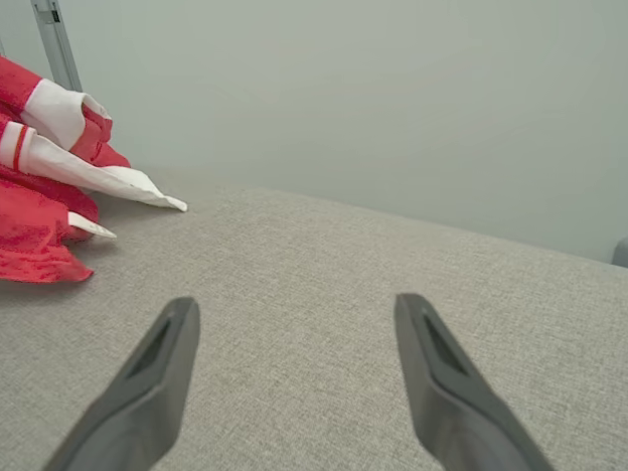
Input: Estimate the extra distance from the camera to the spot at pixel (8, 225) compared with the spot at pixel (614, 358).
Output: The extra depth of the spot at pixel (8, 225) over the spot at pixel (614, 358) is 4.7 cm.
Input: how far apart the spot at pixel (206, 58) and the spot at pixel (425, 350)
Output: Measured point to point, the spot at pixel (206, 58) and the spot at pixel (425, 350) are 77.5 cm apart.
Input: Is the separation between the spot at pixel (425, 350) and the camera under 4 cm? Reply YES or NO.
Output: NO
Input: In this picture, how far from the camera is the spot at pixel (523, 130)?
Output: The scene depth at the spot at pixel (523, 130) is 60.9 cm.
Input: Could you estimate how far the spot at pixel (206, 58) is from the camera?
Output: In camera coordinates, the spot at pixel (206, 58) has a depth of 78.1 cm.
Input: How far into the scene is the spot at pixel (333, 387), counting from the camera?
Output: From where the picture was taken, the spot at pixel (333, 387) is about 22.0 cm away.
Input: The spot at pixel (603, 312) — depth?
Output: The depth of the spot at pixel (603, 312) is 26.7 cm.
